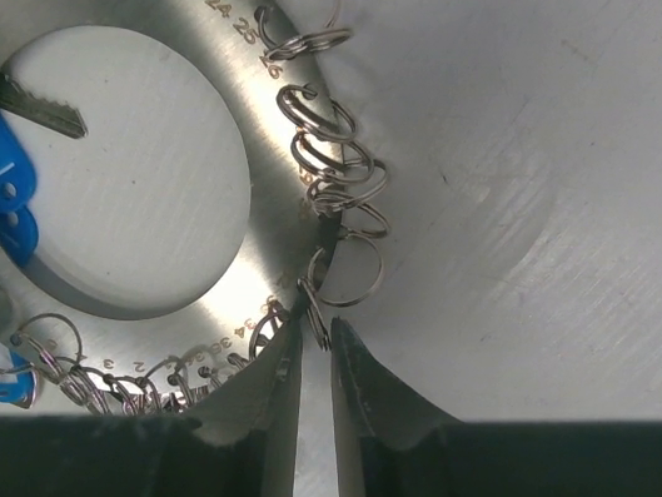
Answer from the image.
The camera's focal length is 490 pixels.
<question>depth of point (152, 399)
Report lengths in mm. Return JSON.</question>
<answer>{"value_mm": 163}</answer>
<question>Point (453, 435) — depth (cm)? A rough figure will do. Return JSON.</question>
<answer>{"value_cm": 3}</answer>
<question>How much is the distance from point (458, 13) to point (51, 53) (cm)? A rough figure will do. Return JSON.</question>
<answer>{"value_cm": 12}</answer>
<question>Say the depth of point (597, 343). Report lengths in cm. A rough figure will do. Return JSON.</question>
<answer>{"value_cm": 14}</answer>
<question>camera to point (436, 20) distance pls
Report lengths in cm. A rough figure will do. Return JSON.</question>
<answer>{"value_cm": 13}</answer>
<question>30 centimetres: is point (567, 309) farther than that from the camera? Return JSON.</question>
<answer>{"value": false}</answer>
